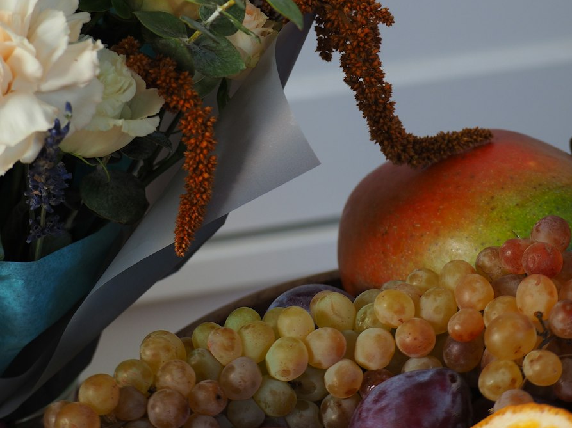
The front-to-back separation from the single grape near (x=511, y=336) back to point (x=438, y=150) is 0.132 m.
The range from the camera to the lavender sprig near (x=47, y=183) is 0.463 m.
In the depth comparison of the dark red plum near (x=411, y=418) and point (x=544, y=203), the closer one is the dark red plum near (x=411, y=418).
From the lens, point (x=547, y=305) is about 0.480 m away.
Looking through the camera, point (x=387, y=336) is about 0.500 m away.
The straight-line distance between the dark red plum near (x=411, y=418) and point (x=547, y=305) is 0.068 m.
